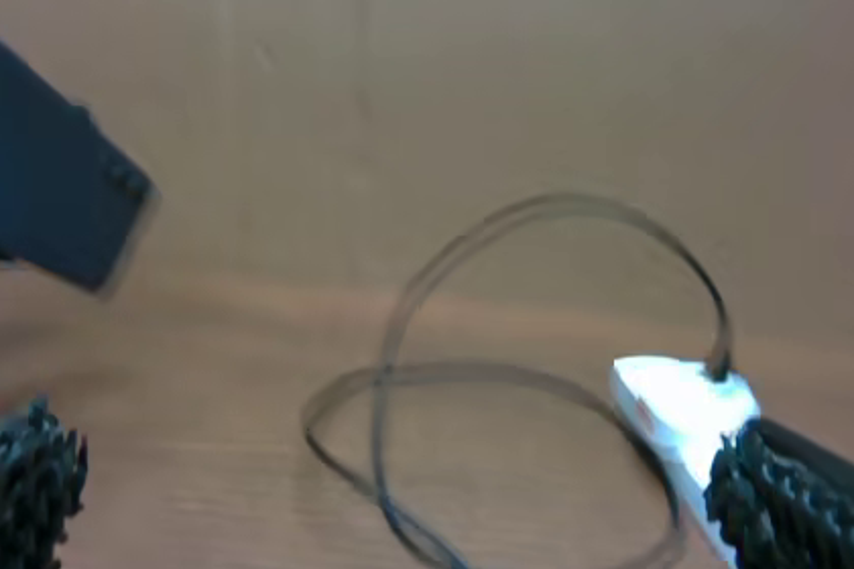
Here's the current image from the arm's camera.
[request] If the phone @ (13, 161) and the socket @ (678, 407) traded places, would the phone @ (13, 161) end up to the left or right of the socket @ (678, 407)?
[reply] right
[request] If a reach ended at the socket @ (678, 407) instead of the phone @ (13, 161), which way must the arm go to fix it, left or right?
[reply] left
